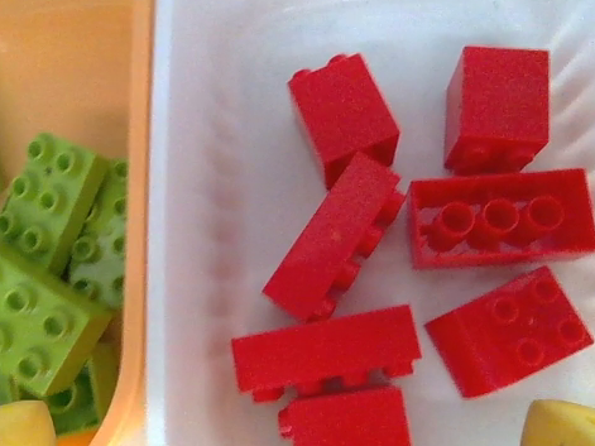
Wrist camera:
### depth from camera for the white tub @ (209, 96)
21.4 cm

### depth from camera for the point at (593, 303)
18.9 cm

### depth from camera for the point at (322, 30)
23.9 cm

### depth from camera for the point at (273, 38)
23.9 cm

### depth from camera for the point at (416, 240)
18.8 cm

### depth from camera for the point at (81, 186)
18.9 cm

